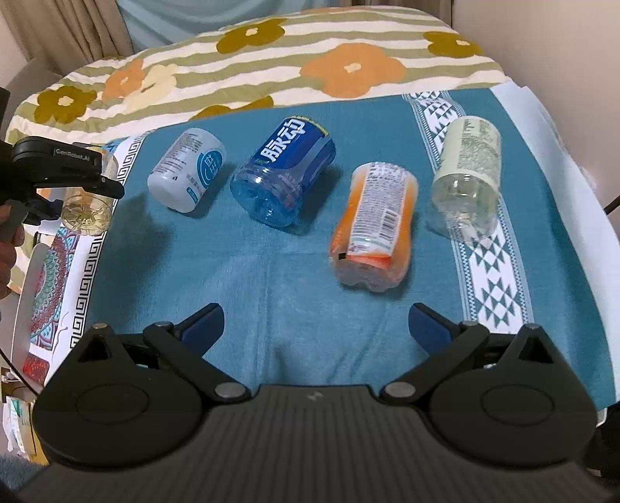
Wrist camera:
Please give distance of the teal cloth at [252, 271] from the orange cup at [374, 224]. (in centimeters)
Taking depth into account, the teal cloth at [252, 271] and the orange cup at [374, 224] are 11.7 centimeters apart.
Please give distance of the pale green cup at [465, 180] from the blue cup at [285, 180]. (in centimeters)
Taking depth into account, the pale green cup at [465, 180] and the blue cup at [285, 180] are 14.0 centimeters apart.
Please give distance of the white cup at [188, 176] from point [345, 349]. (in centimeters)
Taking depth into account, the white cup at [188, 176] and point [345, 349] are 20.7 centimeters apart.
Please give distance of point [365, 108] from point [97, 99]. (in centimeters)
Taking depth into account, point [365, 108] and point [97, 99] are 118.0 centimeters apart.
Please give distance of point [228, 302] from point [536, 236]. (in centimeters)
Taking depth into account, point [228, 302] and point [536, 236] are 29.9 centimeters apart.
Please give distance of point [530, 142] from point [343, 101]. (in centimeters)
Taking depth into account, point [530, 142] and point [343, 101] are 24.8 centimeters apart.
